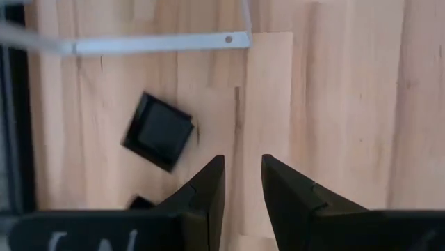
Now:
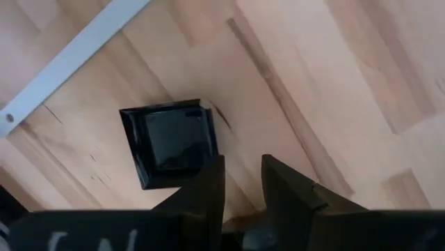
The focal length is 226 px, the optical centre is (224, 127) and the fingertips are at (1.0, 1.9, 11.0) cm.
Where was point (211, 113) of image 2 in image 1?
[192, 130]
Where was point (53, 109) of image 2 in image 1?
[104, 61]
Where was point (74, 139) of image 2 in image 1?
[101, 84]
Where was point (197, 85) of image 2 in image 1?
[196, 108]
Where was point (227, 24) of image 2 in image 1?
[234, 88]
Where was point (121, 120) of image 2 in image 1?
[140, 97]
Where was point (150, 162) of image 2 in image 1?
[135, 132]
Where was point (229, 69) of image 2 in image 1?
[220, 112]
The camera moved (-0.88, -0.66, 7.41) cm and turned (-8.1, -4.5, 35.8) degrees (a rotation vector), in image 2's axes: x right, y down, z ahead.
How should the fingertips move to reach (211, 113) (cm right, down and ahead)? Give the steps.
In image 1: (192, 130)
Lens distortion: small
Without the rotation = (192, 130) rotated by (8.1, 4.5, -35.8) degrees = (207, 113)
Disparity in x = 207 - 211 = -4 px, too small to triangulate
Estimated depth ≈ 14.7 cm
Right of the camera = (x - centre x) * depth / focal length = (211 - 224) * 14.7 / 226 = -0.8 cm
Down from the camera = (y - centre y) * depth / focal length = (113 - 127) * 14.7 / 226 = -0.9 cm
Offset = (right, down, depth) - fingertips = (-0.8, -0.9, 14.7) - (1.0, 1.9, 11.0) = (-1.8, -2.8, 3.7) cm
Between the fingers? no
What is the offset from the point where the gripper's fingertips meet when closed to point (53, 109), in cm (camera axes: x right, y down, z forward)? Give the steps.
In image 1: (104, 61)
Lens distortion: small
Without the rotation = (104, 61) rotated by (8.1, 4.5, -35.8) degrees = (97, 109)
Disparity in x = 97 - 53 = 44 px
Pixels from centre = 97 - 224 = -127 px
Depth = (focal length * move right - pixels from centre * move ahead) / disparity = (226 * (-0.88) - (-127) * 7.41) / 44 = (-198.88 - (-941.07)) / 44 = 742.19 / 44 = 16.9 cm
Right of the camera = (x - centre x) * depth / focal length = (53 - 224) * 16.9 / 226 = -12.8 cm
Down from the camera = (y - centre y) * depth / focal length = (109 - 127) * 16.9 / 226 = -1.3 cm
Offset = (right, down, depth) - fingertips = (-12.8, -1.3, 16.9) - (1.0, 1.9, 11.0) = (-13.8, -3.2, 5.9) cm
Between the fingers? no
